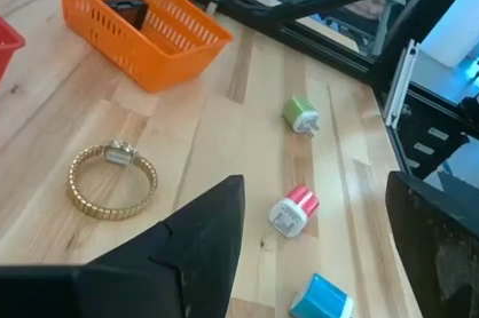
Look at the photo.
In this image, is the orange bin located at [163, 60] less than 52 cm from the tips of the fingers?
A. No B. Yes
B
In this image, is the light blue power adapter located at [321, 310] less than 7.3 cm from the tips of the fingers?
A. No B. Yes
A
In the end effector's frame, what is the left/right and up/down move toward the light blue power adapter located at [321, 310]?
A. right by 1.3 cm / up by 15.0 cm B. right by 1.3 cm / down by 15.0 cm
B
